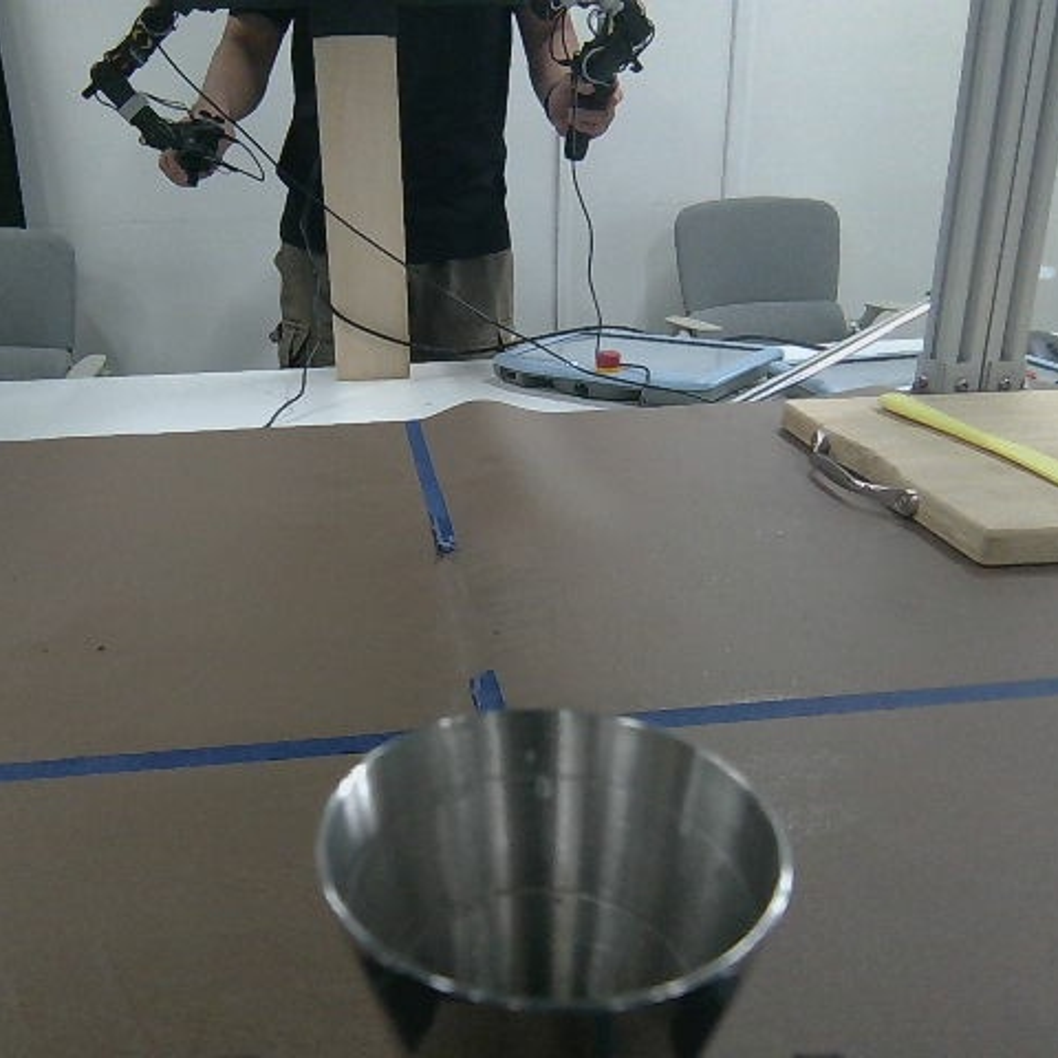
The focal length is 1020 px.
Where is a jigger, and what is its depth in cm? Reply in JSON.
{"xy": [558, 882], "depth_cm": 12.9}
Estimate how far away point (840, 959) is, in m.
0.243
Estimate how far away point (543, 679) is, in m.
0.370
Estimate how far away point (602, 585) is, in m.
0.447
